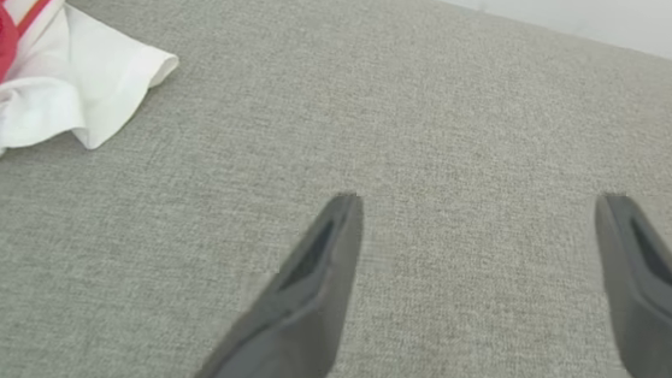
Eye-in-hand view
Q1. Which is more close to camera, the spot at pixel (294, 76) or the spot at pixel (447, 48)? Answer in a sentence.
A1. It's the spot at pixel (294, 76).

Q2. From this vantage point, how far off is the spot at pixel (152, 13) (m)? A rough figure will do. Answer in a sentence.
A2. Its depth is about 0.31 metres.

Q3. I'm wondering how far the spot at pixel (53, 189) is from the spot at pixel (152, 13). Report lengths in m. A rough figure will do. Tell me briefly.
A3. Just about 0.12 metres.

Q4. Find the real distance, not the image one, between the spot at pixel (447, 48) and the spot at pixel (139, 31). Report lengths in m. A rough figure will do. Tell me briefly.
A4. About 0.15 metres apart.

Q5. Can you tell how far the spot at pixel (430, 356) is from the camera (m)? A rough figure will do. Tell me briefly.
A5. About 0.18 metres from the camera.

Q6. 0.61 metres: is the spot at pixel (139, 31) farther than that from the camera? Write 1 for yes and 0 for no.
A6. 0

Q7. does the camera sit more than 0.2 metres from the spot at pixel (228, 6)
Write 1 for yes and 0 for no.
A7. 1

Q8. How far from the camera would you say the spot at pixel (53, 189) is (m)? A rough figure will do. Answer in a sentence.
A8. I'd say 0.22 metres.

